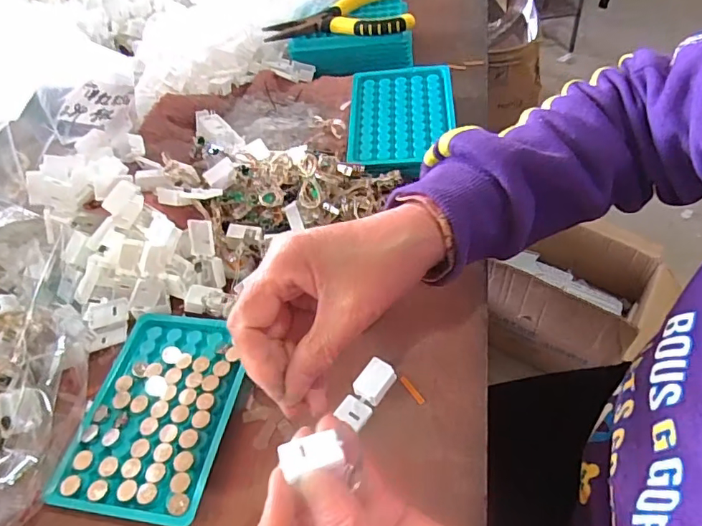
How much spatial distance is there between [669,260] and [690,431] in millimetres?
920

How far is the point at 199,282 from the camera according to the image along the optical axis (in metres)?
0.386

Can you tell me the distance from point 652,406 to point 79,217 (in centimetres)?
41.8

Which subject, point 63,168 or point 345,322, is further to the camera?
point 63,168

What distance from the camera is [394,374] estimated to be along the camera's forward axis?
317 mm

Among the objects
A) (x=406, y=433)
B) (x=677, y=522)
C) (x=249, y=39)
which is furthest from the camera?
(x=249, y=39)

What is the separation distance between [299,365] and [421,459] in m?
0.099

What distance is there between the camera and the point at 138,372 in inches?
13.67

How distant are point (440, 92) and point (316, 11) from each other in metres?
0.190

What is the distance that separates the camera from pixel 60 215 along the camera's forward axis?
1.287 ft

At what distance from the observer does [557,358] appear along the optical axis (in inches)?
38.96

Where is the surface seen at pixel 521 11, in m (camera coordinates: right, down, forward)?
(0.521, -0.765, 1.472)

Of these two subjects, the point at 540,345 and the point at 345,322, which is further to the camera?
the point at 540,345

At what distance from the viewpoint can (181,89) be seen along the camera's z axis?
19.54 inches

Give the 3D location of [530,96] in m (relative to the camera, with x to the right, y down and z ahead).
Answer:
(0.525, -0.484, 1.407)

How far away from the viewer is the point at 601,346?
34.82 inches

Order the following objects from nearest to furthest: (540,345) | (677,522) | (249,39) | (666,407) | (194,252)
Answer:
(677,522) → (666,407) → (194,252) → (249,39) → (540,345)

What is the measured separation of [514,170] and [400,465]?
7.12 inches

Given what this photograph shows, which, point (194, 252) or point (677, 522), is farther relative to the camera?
point (194, 252)

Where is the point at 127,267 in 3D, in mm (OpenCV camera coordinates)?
(-165, 4, 379)

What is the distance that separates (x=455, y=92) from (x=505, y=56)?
90.9 cm

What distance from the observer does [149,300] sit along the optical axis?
38.0cm

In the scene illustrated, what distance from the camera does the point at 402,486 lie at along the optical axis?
0.888 ft
